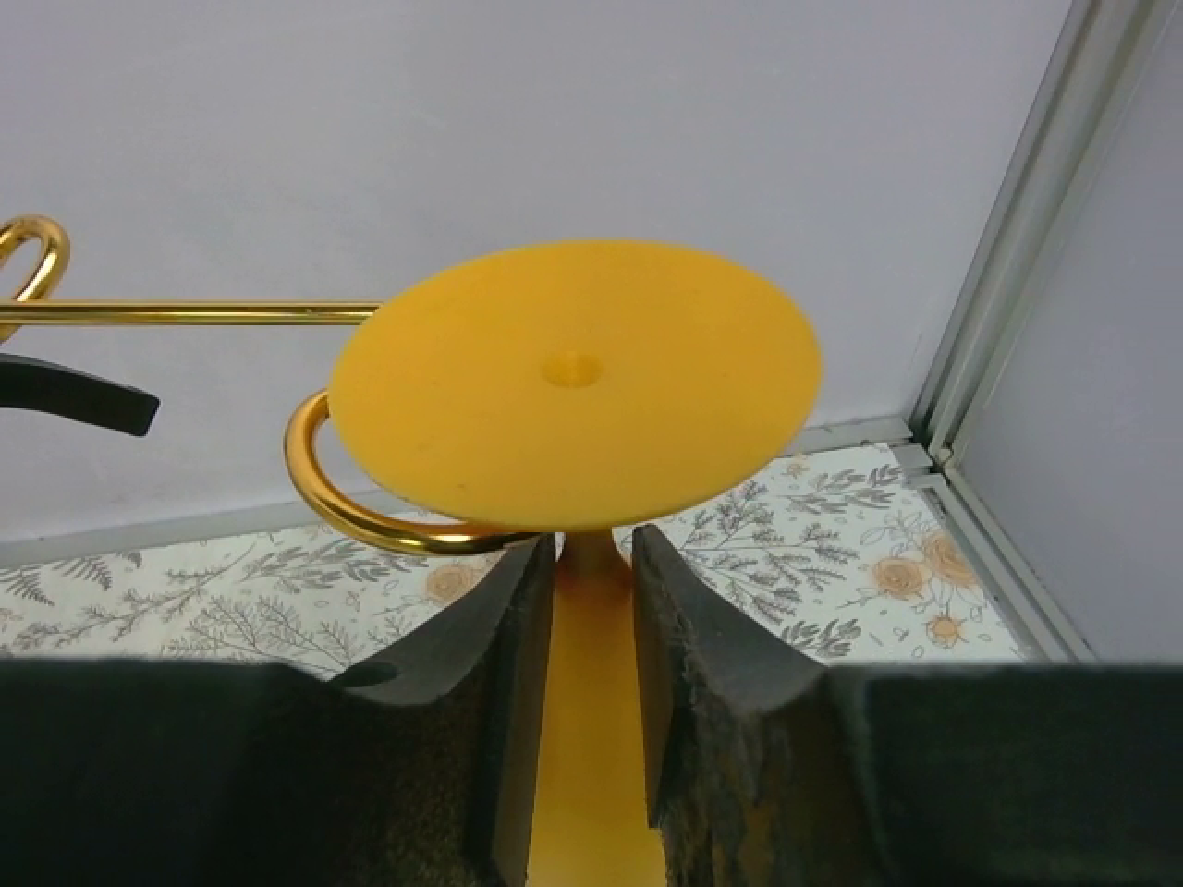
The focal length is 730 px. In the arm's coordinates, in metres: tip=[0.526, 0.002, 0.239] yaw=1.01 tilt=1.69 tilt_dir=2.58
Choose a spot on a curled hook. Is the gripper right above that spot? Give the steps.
Curled hook: pixel (23, 230)
Going straight down, the gripper lands at: (594, 542)
Offset right in the image: about -0.113 m
Offset up in the image: about 0.037 m
Image right, in the arm's axes = (cos(yaw), sin(yaw)) = (cos(1.01), sin(1.01)) = (0.532, 0.847)
Image up, in the arm's axes = (-sin(yaw), cos(yaw)) = (-0.847, 0.532)
Move = offset right * image right + offset up * image up = -0.113 * (0.532, 0.847) + 0.037 * (-0.847, 0.532) = (-0.091, -0.076) m
New position = tip + move = (0.526, 0.002) + (-0.091, -0.076) = (0.435, -0.074) m
Distance to move = sqrt((-0.091)^2 + (-0.076)^2) = 0.119 m
Lined up (within 0.02 m)? 0.119 >= 0.02, so no
